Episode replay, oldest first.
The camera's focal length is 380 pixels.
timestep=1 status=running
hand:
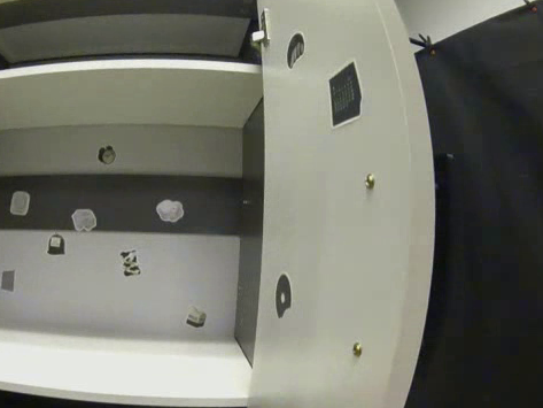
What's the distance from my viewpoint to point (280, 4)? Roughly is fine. Around 37 centimeters
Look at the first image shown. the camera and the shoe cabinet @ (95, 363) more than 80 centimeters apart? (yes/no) No
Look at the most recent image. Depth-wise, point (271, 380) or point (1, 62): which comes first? Point (271, 380)
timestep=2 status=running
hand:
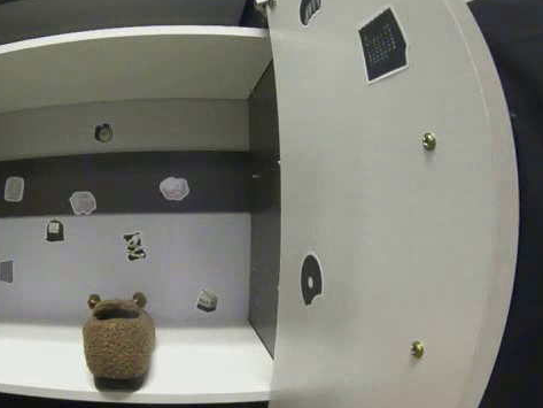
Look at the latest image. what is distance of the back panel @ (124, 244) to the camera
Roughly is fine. Around 60 centimeters
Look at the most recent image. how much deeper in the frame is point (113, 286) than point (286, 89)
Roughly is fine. Around 24 centimeters
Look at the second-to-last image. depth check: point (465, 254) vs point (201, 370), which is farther Point (465, 254)
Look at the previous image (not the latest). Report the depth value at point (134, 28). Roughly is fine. Around 59 centimeters
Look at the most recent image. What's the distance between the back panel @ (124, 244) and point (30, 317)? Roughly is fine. Around 25 centimeters
